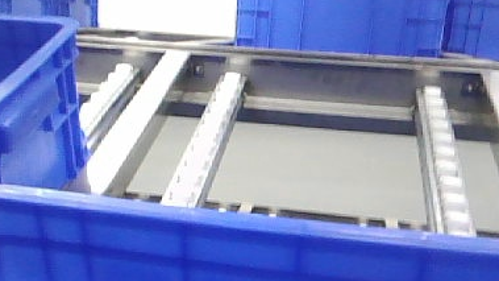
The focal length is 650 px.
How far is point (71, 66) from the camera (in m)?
0.68
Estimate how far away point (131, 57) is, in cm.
106.5
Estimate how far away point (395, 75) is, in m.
1.00
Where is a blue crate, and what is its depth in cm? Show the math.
Position in the image: (287, 8)
Edge pixels: (237, 8), (444, 17)
Apparent size = sqrt((444 - 237)^2 + (17 - 8)^2) = 207 px
Actual size: about 42.7 cm
Distance from the camera = focal length * actual size / apparent size = 650 * 42.7 / 207 = 134.1 cm
